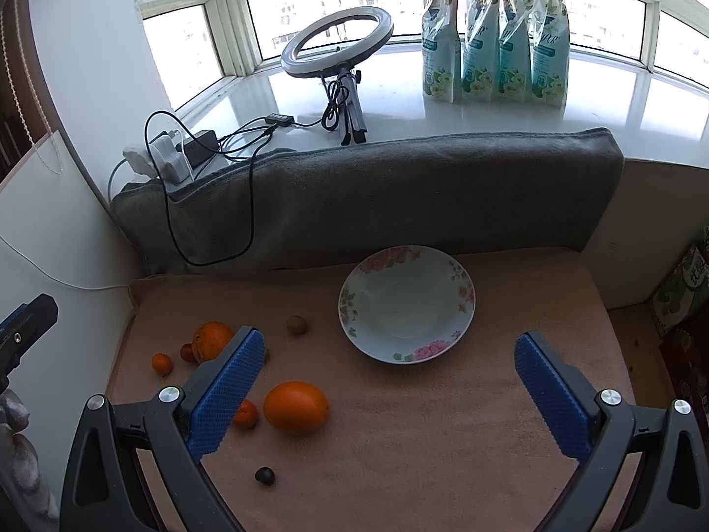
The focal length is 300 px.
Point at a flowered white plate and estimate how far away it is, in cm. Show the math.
Position in the image: (408, 302)
Edges: (338, 304), (474, 304)
Size in the image = 474 − 338 = 136 px
True size ≈ 17.6 cm
Distance = focal length × true size / size in the image = 300 × 17.6 / 136 = 38.8 cm
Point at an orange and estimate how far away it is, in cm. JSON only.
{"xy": [296, 408], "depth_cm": 27.8}
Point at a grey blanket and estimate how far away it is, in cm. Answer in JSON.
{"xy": [507, 191], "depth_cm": 34.9}
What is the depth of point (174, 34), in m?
0.547
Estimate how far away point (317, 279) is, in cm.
45.6
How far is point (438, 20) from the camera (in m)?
0.355
